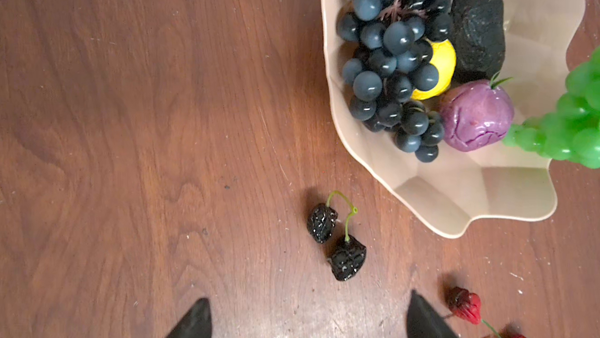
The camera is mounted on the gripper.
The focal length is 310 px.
Q: After spinning the image a full circle, would the lemon at (x=444, y=50) lie right or left of centre?
A: right
Q: Which side of the frame should the arm head for if it wants to avoid the fruit bowl at (x=492, y=181): right or left?
A: left
Q: If the photo were mistakenly rotated 180 degrees and then flipped left-to-right, which side of centre would the fruit bowl at (x=492, y=181) be on, right or left?
A: right
